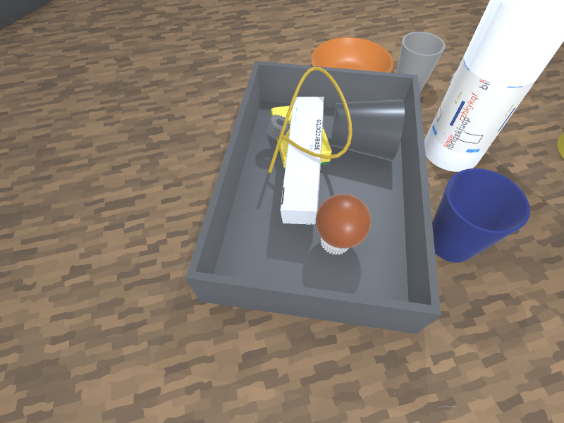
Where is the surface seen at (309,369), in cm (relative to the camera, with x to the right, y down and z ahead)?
(3.1, 17.5, 38.4)

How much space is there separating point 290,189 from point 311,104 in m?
0.152

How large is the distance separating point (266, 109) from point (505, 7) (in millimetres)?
361

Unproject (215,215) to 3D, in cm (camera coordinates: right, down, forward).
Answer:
(-8.0, 0.5, 41.7)

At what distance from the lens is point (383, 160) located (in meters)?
0.545

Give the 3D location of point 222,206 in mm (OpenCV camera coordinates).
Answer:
(-76, -7, 444)

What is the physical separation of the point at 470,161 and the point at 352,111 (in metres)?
0.194

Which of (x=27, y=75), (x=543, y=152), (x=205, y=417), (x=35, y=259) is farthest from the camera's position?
(x=27, y=75)

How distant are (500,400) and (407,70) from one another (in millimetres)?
490

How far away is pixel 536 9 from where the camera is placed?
341 millimetres

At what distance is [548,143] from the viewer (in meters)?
0.567

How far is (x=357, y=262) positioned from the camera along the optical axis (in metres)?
0.451

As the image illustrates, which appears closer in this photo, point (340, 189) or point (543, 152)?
point (340, 189)

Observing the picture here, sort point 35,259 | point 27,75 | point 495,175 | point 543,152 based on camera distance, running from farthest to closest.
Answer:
point 27,75 > point 543,152 > point 35,259 > point 495,175

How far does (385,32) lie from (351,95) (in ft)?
0.883

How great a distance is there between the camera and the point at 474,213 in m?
0.453

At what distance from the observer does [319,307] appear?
1.235 feet

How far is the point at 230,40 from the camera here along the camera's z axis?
2.403 ft

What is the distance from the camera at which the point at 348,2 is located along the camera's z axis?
81.5 centimetres

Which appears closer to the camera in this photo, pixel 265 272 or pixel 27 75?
pixel 265 272

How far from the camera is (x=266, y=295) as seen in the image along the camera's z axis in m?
0.370

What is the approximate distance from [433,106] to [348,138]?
10.30 inches

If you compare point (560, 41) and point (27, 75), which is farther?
point (27, 75)
